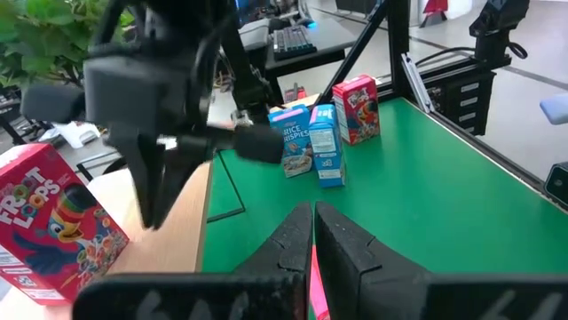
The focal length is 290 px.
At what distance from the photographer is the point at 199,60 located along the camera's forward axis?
0.676ft

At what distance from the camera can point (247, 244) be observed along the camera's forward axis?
450 mm

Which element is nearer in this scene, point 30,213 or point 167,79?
point 167,79

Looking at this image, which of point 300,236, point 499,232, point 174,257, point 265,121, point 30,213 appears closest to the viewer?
point 300,236

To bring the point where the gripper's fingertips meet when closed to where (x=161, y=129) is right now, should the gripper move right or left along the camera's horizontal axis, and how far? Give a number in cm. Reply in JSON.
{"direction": "left", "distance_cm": 8.4}

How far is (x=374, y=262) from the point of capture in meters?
0.062

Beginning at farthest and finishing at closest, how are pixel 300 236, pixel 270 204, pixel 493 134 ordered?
pixel 493 134, pixel 270 204, pixel 300 236

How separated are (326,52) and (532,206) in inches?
32.52

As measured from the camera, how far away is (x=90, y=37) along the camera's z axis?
389 mm

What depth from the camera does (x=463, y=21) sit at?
11.993ft

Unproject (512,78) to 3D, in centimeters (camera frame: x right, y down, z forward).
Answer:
(187.7, -69.8, 236.2)

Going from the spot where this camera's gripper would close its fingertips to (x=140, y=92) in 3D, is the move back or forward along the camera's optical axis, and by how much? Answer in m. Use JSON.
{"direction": "forward", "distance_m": 0.047}

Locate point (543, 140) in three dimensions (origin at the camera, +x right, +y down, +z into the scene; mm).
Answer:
(1529, -131, 1692)

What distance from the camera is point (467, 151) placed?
49.4cm

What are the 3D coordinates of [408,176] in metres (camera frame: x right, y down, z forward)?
(0.204, 0.023, 0.480)

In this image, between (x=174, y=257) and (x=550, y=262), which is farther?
(x=550, y=262)

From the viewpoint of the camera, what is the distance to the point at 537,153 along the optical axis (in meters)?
1.621

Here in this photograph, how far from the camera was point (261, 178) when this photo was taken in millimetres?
587

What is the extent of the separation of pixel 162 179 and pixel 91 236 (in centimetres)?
8.8

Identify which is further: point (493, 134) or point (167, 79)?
point (493, 134)

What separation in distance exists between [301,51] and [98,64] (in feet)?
3.169

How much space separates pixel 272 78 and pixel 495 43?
27.10 inches

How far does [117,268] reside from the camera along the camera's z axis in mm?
266

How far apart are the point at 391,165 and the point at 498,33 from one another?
1.535 feet

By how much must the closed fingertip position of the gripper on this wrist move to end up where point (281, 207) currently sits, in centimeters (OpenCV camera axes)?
(-1.8, 5.8, 38.8)

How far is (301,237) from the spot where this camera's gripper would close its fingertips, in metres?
0.036

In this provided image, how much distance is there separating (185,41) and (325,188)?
359 mm
